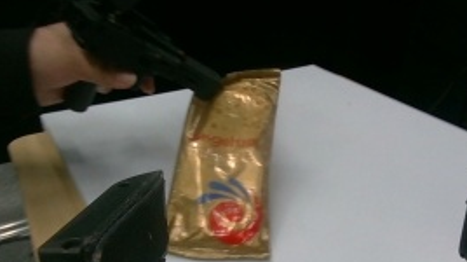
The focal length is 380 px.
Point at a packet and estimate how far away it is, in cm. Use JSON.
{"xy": [218, 193], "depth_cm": 34.0}
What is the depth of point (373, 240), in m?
0.35
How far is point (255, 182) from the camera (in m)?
0.34
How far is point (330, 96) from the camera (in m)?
0.64
